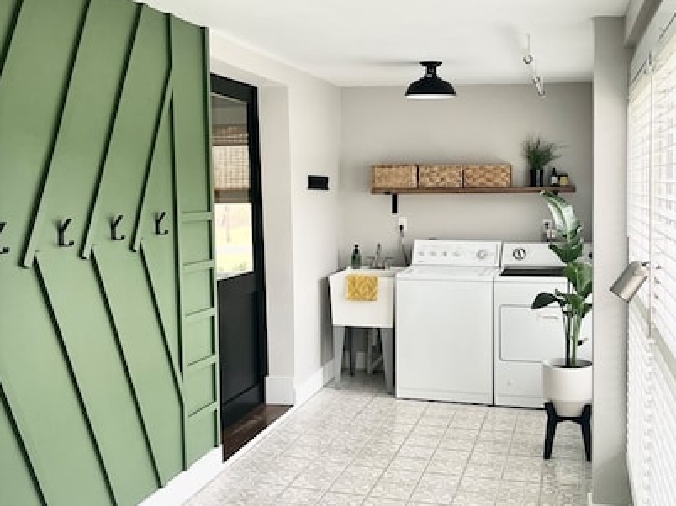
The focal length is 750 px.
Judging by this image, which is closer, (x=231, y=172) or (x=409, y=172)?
(x=231, y=172)

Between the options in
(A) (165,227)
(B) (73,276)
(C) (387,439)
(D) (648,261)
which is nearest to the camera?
(D) (648,261)

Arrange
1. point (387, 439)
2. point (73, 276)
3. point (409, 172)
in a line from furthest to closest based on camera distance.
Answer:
1. point (409, 172)
2. point (387, 439)
3. point (73, 276)

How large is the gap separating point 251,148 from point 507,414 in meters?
2.43

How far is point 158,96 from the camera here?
3.39 meters

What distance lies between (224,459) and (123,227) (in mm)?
1579

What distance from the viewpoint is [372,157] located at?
5.97 meters

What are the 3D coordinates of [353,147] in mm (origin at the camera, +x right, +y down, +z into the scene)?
(130, -848, 6000)

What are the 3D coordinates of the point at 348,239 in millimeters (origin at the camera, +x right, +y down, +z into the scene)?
(91, -110, 6080)

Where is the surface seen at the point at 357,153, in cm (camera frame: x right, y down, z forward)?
(16, -79, 600)

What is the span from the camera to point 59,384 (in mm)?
2769

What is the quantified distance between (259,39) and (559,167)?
2.70 metres

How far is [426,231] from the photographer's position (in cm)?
593

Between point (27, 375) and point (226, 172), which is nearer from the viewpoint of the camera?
point (27, 375)

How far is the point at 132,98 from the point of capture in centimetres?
319

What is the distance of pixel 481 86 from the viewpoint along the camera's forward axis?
225 inches

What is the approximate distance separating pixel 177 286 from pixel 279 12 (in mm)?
1336

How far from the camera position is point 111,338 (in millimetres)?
3068

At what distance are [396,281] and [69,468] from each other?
114 inches

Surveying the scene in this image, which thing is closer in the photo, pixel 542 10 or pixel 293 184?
pixel 542 10

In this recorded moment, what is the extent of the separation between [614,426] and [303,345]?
97.1 inches

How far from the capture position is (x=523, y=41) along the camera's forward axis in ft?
12.6

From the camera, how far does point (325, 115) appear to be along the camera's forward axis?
562 centimetres
